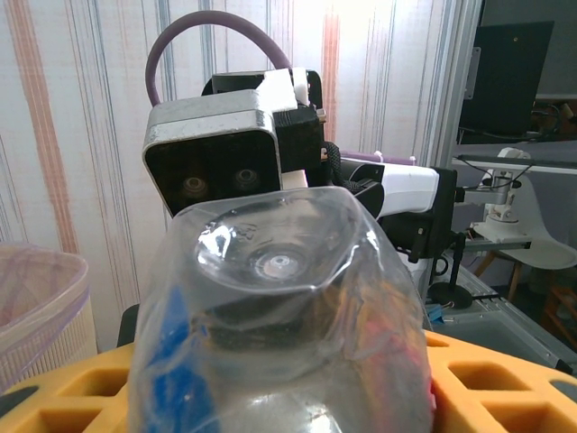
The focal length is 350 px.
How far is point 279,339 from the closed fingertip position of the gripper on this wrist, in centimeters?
3.4

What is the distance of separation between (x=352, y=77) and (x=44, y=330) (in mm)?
647

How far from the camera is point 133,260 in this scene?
2.416ft

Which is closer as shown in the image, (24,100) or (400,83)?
(24,100)

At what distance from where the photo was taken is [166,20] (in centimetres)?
59.9

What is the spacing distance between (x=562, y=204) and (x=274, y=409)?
2386 millimetres

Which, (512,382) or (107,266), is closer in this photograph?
(512,382)

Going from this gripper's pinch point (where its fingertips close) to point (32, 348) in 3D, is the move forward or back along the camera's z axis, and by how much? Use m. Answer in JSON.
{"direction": "forward", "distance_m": 0.325}

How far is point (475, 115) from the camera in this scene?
83.7cm

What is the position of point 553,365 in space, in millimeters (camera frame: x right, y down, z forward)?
(572, 323, 742)

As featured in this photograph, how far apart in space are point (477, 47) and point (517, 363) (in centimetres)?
91.1

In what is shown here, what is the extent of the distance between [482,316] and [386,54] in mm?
684

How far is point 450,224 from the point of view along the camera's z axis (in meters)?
0.47

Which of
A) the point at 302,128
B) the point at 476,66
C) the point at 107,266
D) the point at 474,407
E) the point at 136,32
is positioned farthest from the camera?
the point at 476,66

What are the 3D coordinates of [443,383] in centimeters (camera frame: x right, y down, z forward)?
(2.8, 3.0, 6.2)

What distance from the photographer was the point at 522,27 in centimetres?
77.9

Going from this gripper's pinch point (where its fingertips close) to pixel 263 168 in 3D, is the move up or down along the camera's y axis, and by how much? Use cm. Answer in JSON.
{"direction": "up", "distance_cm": 5.0}

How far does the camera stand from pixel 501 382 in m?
0.07

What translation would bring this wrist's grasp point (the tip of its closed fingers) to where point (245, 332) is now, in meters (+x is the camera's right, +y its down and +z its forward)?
(-0.008, -0.013, -0.031)

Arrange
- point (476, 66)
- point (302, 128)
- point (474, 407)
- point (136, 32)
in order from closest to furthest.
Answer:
point (474, 407) → point (302, 128) → point (136, 32) → point (476, 66)

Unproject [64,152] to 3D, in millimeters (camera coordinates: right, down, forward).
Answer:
(-408, -113, 644)

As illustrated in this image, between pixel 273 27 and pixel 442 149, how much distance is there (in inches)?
16.59

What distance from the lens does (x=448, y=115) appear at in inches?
28.21

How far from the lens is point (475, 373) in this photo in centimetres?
7.1

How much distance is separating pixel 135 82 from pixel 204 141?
0.61m

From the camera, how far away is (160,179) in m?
0.12

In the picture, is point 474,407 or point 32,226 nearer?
point 474,407
